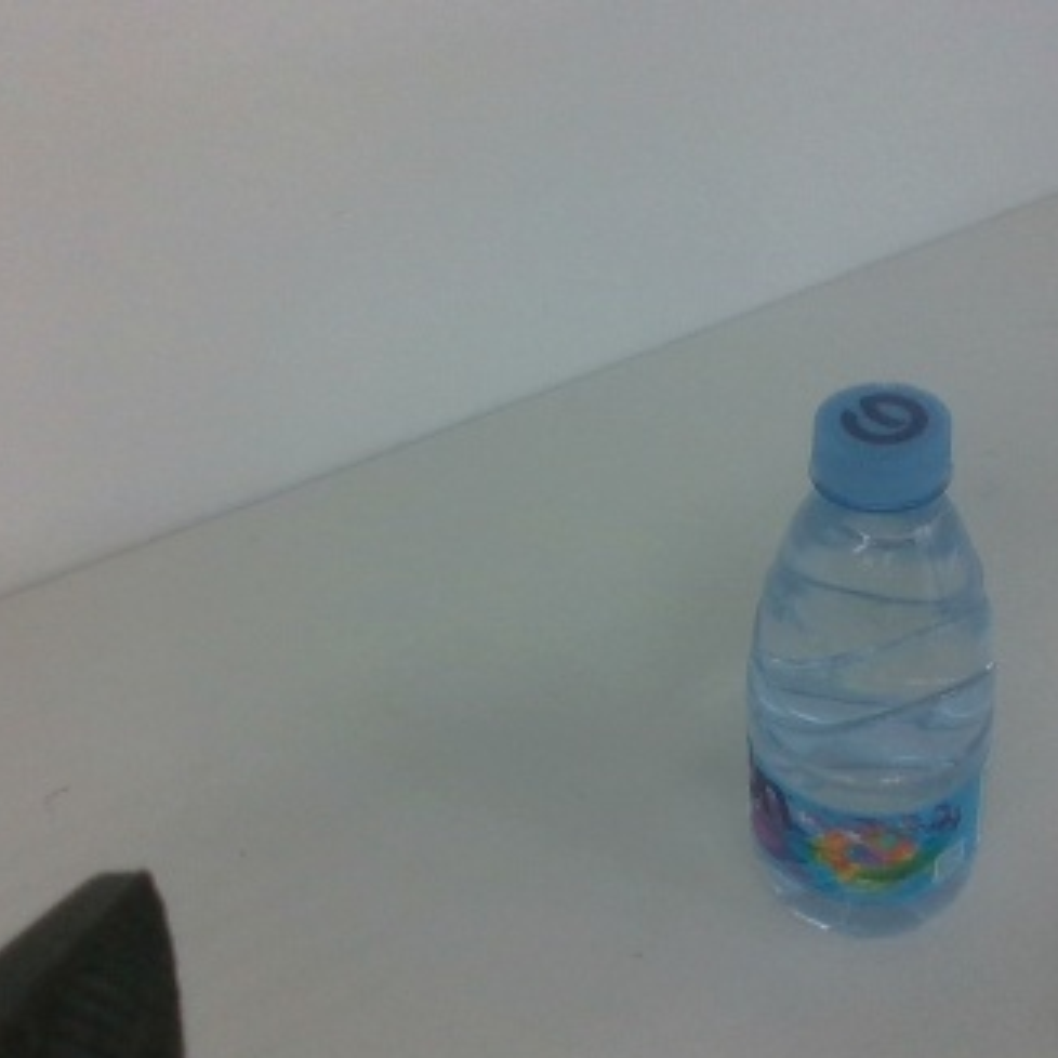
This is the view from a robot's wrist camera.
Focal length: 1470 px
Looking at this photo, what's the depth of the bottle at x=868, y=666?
Estimated at 13.5 inches.

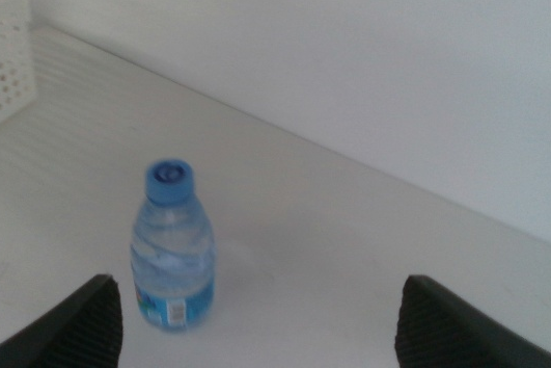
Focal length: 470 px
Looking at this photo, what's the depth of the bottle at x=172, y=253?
Estimated at 12.6 inches.

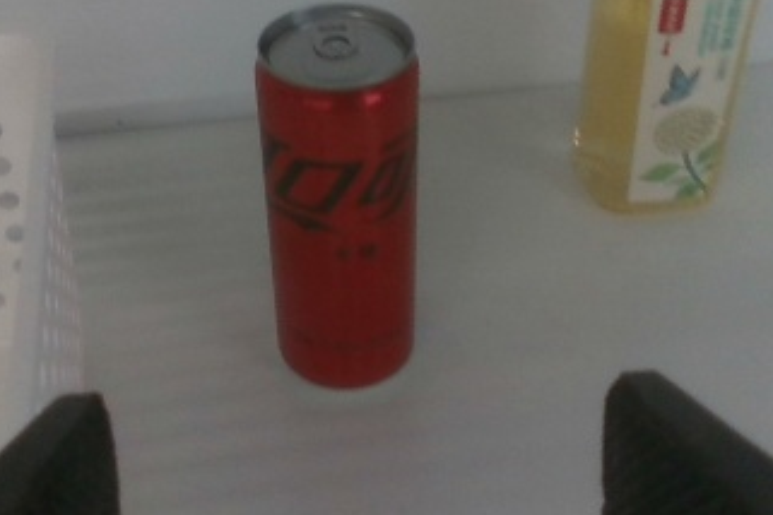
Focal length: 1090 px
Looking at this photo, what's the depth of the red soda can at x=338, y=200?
Estimated at 14.1 inches.

